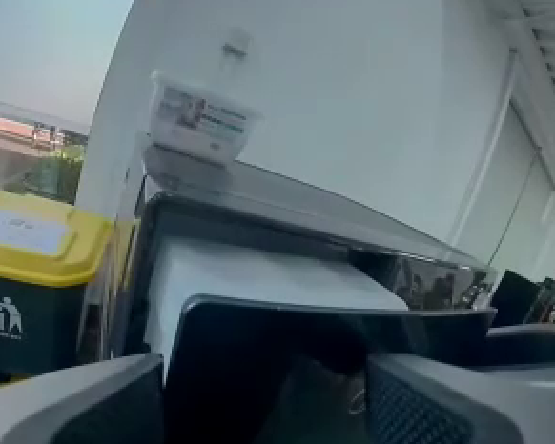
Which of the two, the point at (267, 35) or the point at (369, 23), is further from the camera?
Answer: the point at (369, 23)
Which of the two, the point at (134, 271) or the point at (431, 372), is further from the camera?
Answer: the point at (134, 271)
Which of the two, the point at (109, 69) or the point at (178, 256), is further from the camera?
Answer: the point at (109, 69)
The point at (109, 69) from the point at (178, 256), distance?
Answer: about 904 millimeters
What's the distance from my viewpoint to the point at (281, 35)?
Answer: about 945 millimeters
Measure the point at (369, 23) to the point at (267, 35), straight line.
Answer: about 505 millimeters
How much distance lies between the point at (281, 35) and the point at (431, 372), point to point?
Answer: about 1141 millimeters
